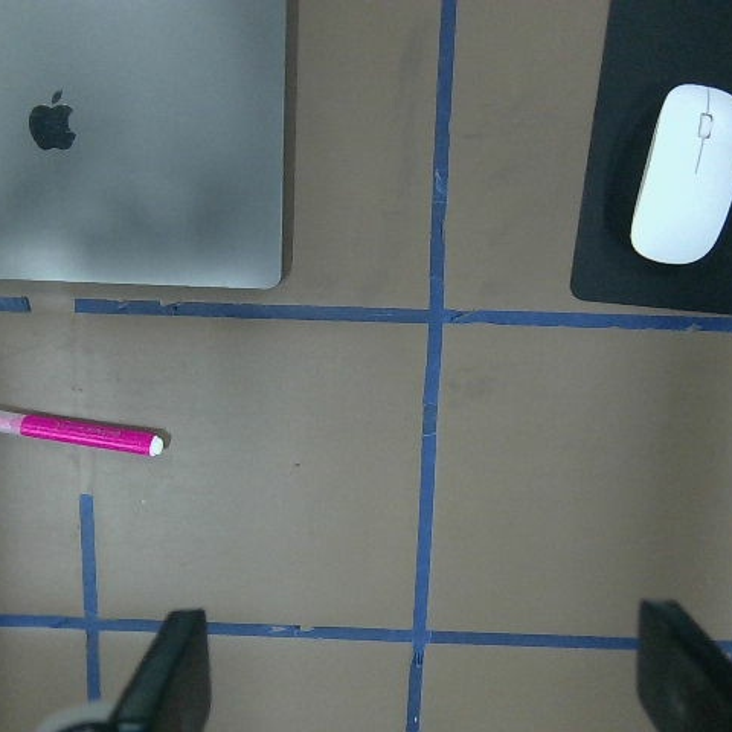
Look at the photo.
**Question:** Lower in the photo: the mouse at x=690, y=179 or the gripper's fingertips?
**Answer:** In the photo, the gripper's fingertips appear lower than the mouse at x=690, y=179.

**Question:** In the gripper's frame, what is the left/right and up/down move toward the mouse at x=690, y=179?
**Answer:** The gripper should go 19.2 centimetres right and 14.9 centimetres up.

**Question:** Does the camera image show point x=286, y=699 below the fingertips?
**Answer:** Yes.

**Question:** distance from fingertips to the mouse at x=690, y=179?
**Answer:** My estimate: 38.6 centimetres.

